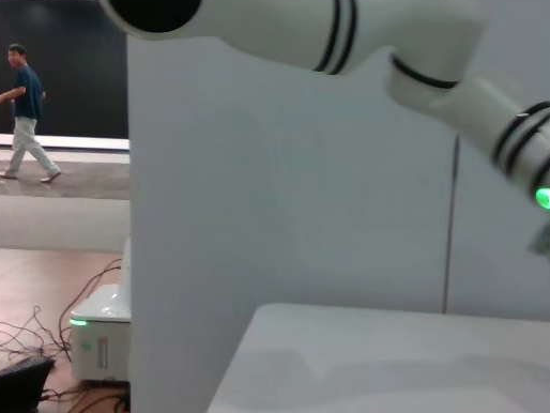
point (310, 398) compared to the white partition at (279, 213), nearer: point (310, 398)
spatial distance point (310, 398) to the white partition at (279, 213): 0.26 meters
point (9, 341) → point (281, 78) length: 1.78 meters
